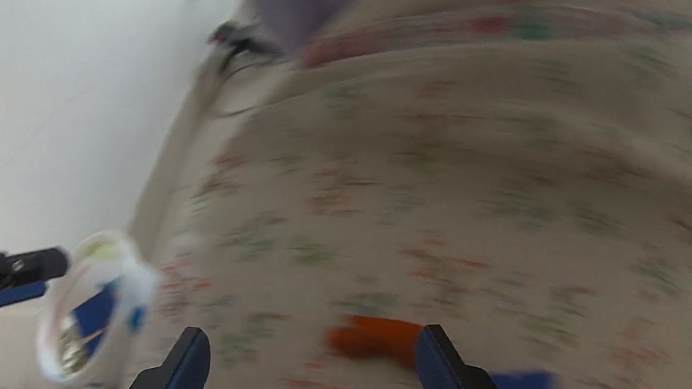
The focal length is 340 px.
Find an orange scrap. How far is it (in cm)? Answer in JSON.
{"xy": [377, 340], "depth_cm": 17.7}
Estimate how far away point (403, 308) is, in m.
0.187
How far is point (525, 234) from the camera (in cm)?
18.2
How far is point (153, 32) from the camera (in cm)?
77.2
